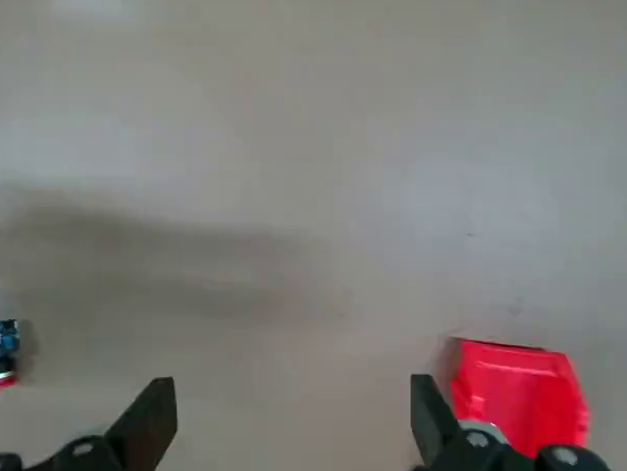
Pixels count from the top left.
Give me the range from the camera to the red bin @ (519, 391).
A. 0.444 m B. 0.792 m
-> A
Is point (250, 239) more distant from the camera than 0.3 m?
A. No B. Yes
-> B
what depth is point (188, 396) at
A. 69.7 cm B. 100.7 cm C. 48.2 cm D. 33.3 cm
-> C
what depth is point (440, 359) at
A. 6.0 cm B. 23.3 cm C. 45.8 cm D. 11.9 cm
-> C
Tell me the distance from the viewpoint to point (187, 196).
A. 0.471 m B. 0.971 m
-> A
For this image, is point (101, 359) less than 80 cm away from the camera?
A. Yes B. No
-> A
